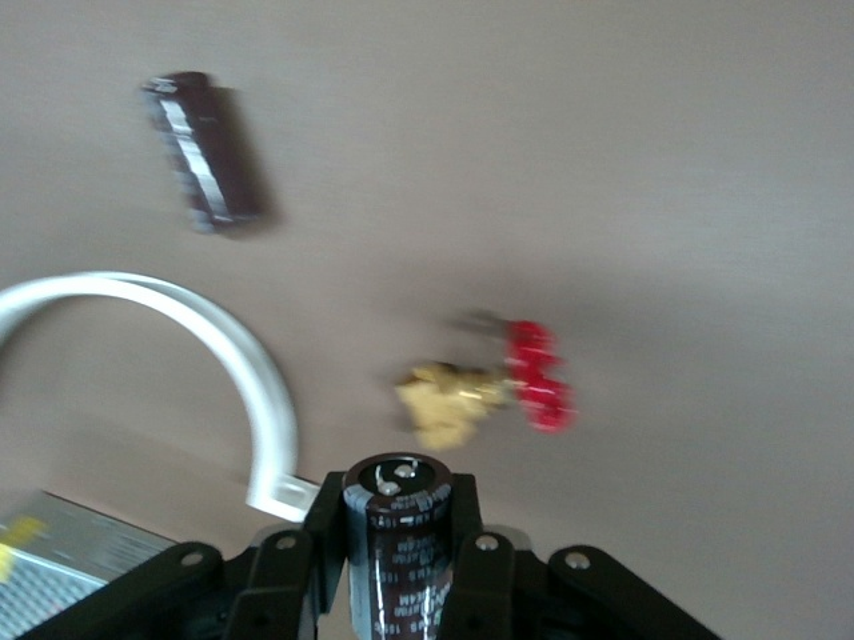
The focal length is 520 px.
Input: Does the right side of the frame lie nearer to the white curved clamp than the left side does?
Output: No
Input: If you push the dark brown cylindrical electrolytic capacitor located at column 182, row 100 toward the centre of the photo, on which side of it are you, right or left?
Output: Left
